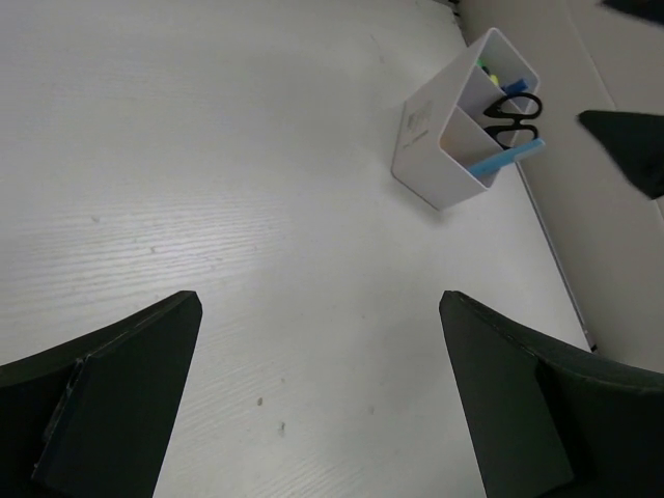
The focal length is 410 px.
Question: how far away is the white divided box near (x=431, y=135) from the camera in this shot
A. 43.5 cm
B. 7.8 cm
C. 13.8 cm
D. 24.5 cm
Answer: A

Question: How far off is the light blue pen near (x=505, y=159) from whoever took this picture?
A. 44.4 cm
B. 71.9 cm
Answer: A

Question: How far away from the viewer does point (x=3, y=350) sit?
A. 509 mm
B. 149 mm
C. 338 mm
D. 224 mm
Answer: D

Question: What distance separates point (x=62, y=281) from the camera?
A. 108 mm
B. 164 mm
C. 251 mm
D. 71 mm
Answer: C

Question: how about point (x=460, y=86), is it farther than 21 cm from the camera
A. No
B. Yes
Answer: B

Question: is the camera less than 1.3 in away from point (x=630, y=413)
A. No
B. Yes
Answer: A

